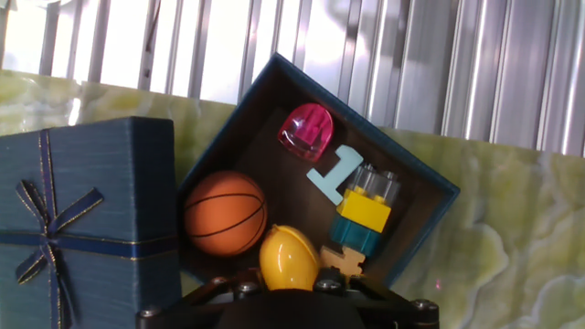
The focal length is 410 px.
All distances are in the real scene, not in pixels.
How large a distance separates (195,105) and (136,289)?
6.01 inches

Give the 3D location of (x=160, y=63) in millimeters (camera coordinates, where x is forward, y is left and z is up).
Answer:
(332, 108, 78)

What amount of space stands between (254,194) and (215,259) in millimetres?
60

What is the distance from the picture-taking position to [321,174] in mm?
327

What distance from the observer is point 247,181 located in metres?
0.289

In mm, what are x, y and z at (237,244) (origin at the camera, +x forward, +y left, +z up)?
(281, 40, -57)

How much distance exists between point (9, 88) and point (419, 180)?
33.1 centimetres

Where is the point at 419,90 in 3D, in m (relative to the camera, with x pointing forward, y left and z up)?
(0.334, -0.100, 0.057)

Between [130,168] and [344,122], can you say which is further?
[344,122]

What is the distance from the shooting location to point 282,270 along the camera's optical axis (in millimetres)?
297

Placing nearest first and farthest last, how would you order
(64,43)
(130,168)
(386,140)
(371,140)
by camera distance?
1. (130,168)
2. (386,140)
3. (371,140)
4. (64,43)

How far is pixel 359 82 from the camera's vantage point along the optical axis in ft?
1.095

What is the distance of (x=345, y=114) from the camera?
0.272 m

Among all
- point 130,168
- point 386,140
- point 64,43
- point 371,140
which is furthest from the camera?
point 64,43

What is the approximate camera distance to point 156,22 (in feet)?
1.090

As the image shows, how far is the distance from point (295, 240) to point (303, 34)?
16.4 centimetres

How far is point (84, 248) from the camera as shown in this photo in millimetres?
252

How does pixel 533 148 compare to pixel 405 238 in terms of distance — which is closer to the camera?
pixel 405 238

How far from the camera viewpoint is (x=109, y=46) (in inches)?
13.07

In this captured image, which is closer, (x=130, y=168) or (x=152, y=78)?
(x=130, y=168)

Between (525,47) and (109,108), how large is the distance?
33.8 centimetres

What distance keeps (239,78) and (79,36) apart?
132 millimetres

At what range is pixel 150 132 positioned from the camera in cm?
24.3
